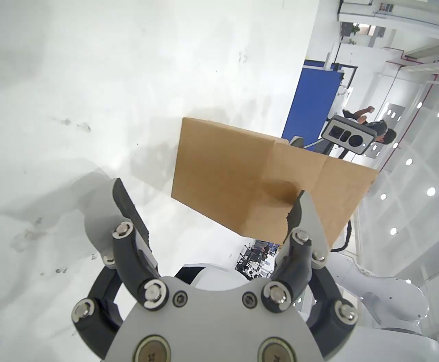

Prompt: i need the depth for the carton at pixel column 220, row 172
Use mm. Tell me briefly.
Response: 134 millimeters from the camera.

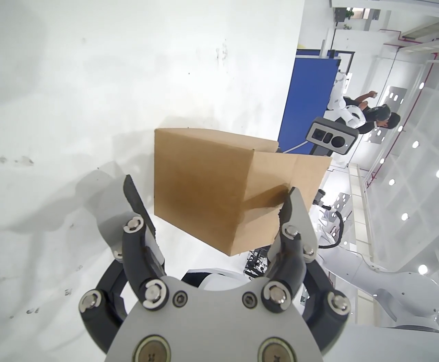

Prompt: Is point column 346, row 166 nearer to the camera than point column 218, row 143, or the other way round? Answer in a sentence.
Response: That would be point column 218, row 143.

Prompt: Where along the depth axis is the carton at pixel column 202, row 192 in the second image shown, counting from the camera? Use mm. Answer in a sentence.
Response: The depth is 111 millimeters.

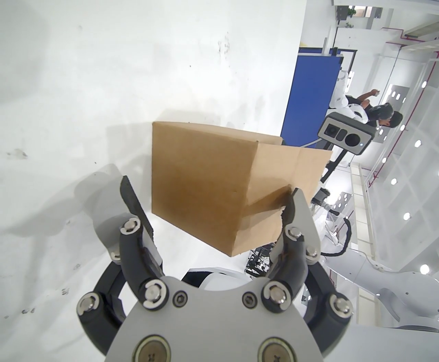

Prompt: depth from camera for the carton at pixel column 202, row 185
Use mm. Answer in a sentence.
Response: It's about 107 millimeters away.

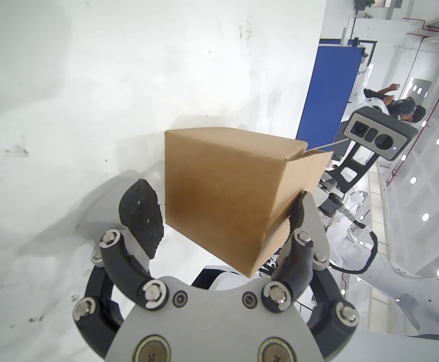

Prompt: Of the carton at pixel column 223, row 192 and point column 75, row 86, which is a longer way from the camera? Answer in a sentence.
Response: It's the carton at pixel column 223, row 192.

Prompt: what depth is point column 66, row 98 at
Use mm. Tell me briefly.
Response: Maybe 63 millimeters.

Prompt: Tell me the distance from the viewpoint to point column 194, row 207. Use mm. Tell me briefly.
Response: Roughly 113 millimeters from the viewpoint.

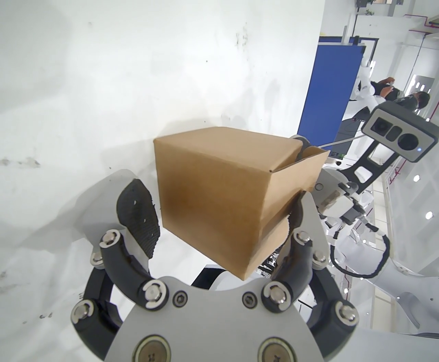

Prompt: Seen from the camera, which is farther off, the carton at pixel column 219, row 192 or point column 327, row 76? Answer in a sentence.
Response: I think point column 327, row 76.

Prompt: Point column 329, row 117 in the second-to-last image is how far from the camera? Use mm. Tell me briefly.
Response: Maybe 893 millimeters.

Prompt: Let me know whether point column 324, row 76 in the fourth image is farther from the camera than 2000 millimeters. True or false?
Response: false

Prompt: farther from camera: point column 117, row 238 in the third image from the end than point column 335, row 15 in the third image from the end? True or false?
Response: false

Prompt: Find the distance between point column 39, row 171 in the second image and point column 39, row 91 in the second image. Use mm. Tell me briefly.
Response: About 37 millimeters apart.

